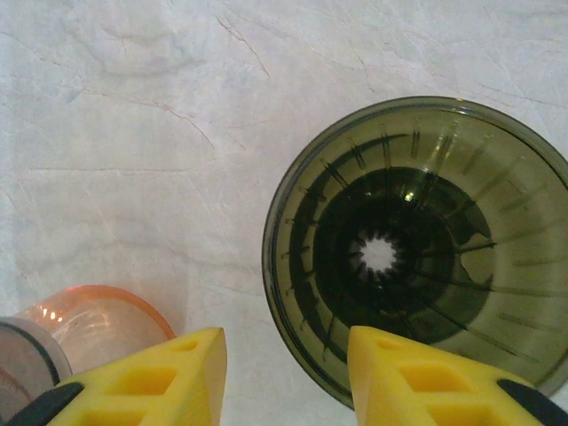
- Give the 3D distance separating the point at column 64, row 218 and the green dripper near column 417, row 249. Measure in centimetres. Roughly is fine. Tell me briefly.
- roughly 20 centimetres
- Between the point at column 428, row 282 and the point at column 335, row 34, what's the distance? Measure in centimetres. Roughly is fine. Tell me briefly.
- 15 centimetres or so.
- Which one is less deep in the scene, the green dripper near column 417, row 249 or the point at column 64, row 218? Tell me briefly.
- The green dripper near column 417, row 249 is nearer.
